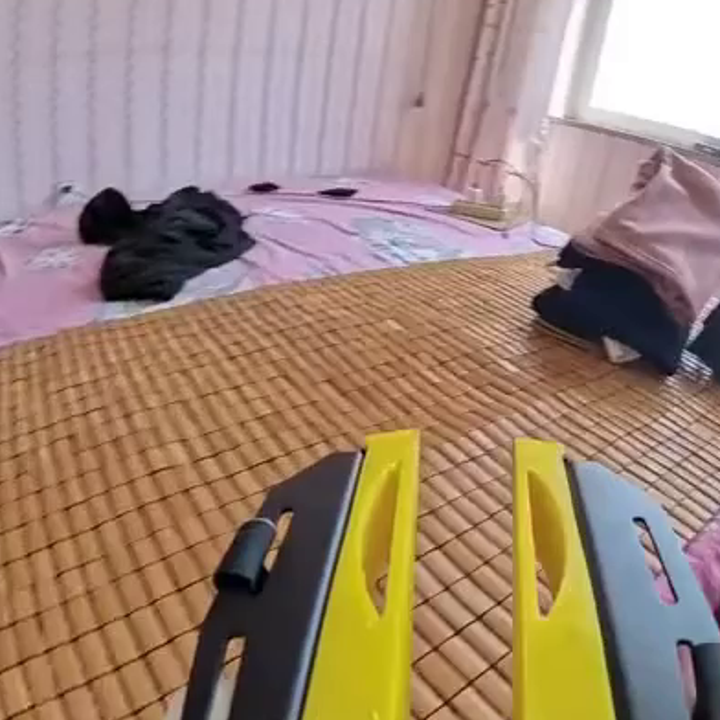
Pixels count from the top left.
Q: How much distance separates the camera from point <184, 403> in m? Just the number.
A: 0.62
Q: How much distance separates the camera from point <138, 140> in m? Just the number.
A: 1.69
Q: How much distance separates the camera from point <342, 182> in m? Just the number.
A: 1.89
Q: How much distance separates the camera from point <298, 654> in m? Just the number.
A: 0.07
